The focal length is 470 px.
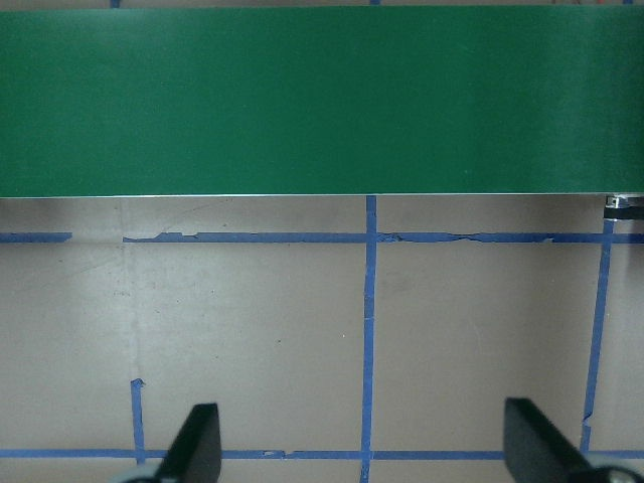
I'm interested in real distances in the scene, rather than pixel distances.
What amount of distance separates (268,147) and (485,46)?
0.637 ft

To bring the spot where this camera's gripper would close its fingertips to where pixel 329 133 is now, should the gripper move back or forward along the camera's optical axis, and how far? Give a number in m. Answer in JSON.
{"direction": "forward", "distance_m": 0.228}

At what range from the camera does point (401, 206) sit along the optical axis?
466mm

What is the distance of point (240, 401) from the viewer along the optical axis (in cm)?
49.9

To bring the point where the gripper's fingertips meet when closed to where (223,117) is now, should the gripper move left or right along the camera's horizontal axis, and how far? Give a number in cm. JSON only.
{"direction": "left", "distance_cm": 9.5}

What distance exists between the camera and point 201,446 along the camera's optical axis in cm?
12.5

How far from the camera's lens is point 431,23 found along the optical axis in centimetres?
37.4

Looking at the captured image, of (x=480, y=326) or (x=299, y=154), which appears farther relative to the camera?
(x=480, y=326)

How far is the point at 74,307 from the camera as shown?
1.581ft

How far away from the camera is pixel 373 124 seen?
0.387 meters

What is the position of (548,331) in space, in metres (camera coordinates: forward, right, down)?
(0.487, 0.234, 0.094)

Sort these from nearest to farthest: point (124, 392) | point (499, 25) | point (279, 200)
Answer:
point (499, 25), point (279, 200), point (124, 392)

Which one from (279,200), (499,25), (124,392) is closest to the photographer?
(499,25)

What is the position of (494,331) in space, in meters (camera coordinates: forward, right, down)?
(0.487, 0.177, 0.094)

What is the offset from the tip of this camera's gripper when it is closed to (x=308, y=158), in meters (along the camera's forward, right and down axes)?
(0.230, -0.025, -0.127)

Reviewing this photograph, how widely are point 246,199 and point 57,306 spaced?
22.6 cm

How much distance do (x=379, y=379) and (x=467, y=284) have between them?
13.6 centimetres

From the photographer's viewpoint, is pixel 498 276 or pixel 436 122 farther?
pixel 498 276

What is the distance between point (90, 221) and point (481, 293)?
0.402 m

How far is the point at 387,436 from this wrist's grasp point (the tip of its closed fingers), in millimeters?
382

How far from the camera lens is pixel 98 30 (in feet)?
1.228

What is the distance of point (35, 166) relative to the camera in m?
0.389

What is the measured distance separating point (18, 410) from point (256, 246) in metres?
0.316

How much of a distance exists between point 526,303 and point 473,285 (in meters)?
0.059

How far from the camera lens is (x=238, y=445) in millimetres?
507

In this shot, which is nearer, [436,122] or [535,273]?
[436,122]

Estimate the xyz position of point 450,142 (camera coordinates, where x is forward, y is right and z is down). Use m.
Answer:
(0.388, 0.105, -0.082)
